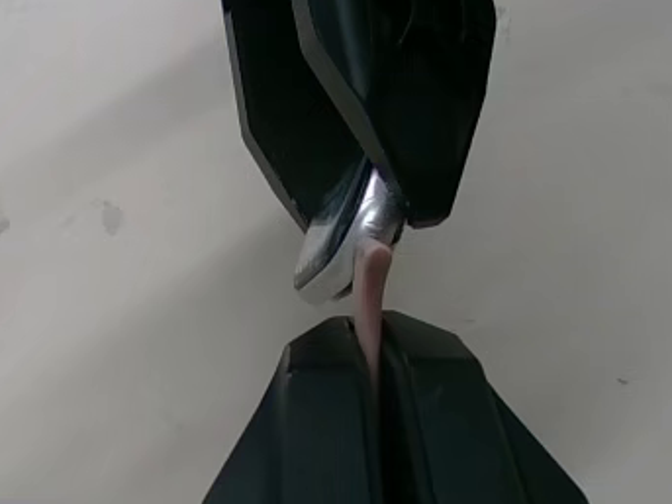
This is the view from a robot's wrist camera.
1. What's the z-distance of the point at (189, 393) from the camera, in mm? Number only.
205
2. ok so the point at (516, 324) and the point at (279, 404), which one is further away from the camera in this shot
point at (516, 324)
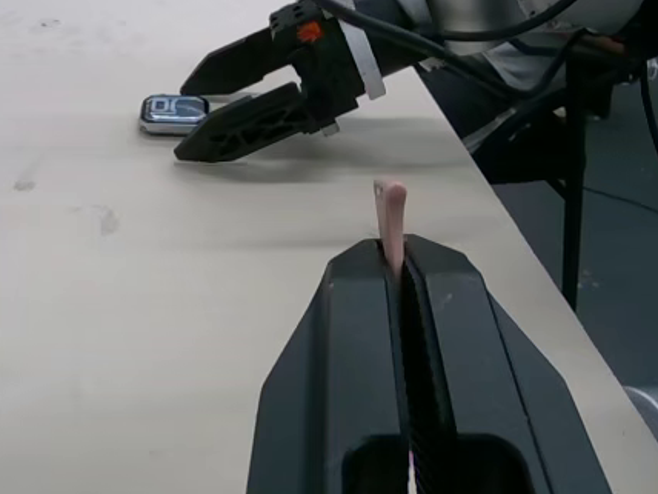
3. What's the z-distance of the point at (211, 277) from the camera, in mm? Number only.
266
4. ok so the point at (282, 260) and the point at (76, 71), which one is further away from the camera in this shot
point at (76, 71)
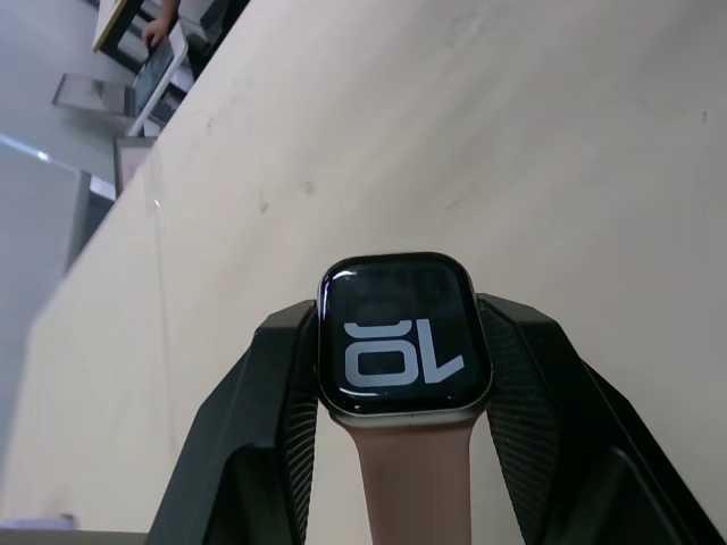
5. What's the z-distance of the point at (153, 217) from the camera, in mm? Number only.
540
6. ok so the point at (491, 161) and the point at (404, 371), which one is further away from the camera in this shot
point at (491, 161)
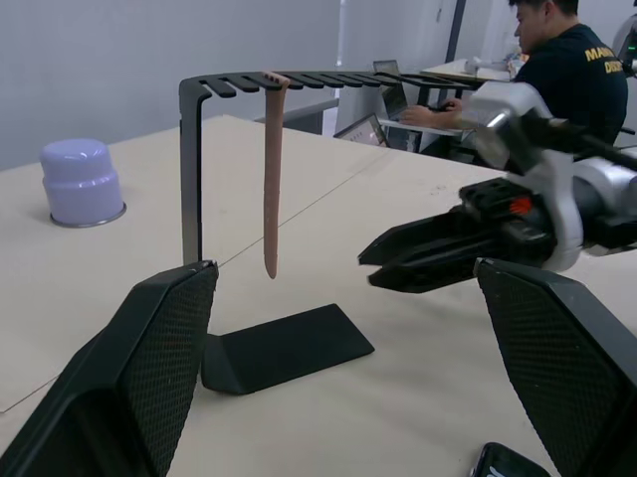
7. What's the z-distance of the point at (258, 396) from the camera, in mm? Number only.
235
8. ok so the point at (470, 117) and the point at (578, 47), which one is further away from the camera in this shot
point at (578, 47)
